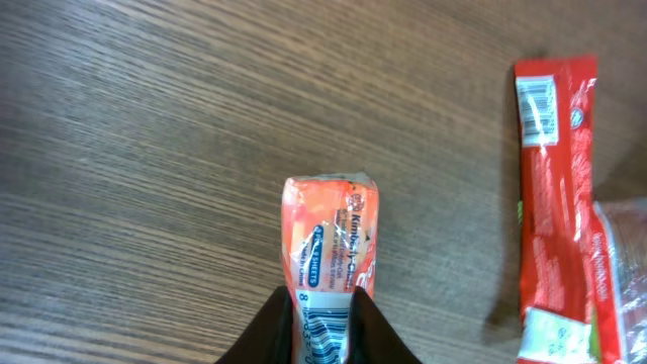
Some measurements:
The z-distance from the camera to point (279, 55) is 5.5 inches.
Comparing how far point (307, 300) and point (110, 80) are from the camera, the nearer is point (307, 300).
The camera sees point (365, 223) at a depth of 3.4 inches.
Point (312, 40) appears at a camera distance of 5.6 inches.
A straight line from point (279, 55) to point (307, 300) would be 4.0 inches long.
